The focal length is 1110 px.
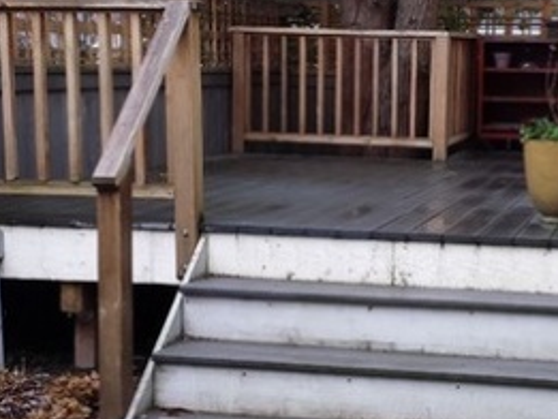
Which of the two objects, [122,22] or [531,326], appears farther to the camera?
[122,22]

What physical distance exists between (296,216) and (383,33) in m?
3.23

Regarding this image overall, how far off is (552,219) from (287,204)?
134cm

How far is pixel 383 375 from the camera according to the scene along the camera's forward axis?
3.84m

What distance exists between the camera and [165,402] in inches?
161

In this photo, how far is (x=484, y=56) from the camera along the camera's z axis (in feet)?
31.6

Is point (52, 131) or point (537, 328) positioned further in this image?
point (52, 131)

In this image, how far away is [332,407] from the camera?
12.9 feet

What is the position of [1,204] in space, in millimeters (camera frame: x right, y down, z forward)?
(-1264, -25, 5317)

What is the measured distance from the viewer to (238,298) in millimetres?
4310

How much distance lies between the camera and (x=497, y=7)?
10752 millimetres

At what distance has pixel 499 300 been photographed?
13.4 ft

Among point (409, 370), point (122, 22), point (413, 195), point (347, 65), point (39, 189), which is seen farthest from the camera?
point (347, 65)

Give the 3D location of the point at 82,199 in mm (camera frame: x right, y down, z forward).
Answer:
(-916, -45, 5398)

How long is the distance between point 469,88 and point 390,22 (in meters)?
0.92

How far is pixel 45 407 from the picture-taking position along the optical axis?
420 cm

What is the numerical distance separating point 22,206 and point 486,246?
2206 millimetres

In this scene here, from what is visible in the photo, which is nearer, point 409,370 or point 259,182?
point 409,370

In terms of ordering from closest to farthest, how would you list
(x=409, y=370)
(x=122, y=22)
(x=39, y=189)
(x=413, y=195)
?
1. (x=409, y=370)
2. (x=39, y=189)
3. (x=413, y=195)
4. (x=122, y=22)

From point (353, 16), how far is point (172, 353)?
238 inches

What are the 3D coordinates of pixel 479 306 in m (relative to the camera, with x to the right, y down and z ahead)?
(0.73, 0.36, 4.02)

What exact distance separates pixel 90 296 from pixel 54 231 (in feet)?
1.08

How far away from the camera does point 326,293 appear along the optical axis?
167 inches
